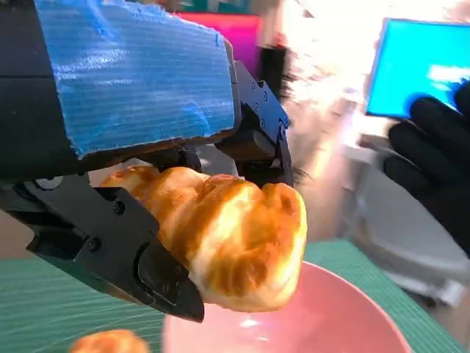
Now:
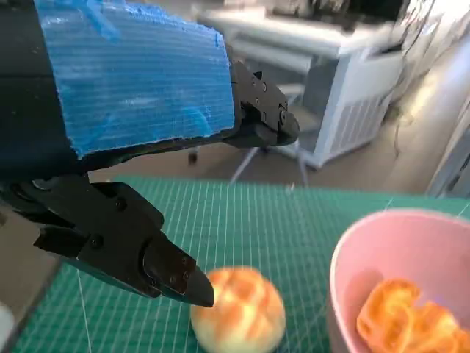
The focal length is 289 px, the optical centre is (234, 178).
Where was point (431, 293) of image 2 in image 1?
[280, 323]
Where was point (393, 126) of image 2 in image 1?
[298, 187]
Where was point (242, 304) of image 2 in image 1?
out of view
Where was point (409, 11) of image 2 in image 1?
[288, 97]
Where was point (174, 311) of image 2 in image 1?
out of view
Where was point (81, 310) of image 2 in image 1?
out of view
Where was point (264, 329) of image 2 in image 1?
out of view
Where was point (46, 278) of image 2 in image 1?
out of view
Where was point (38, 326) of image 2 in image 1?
out of view
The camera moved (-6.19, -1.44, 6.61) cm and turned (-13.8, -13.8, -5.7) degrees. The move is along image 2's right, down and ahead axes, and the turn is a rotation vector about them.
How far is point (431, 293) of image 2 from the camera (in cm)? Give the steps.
In image 1: (280, 323)
Lens distortion: small
Without the rotation = (280, 323) rotated by (13.8, 13.8, 5.7) degrees = (337, 257)
Shift in x = 337 - 431 = -94 px
Pixels from centre = 337 - 234 = 103 px
Depth = (focal length × move right - pixels from centre × move ahead) / shift = (289 × (-6.19) - 103 × 6.61) / (-94) = (-1788.91 - 680.83) / (-94) = -2469.74 / (-94) = 26.3 cm
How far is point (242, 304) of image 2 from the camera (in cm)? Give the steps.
In image 1: out of view, so can't triangulate
Estimated depth ≈ 21.9 cm
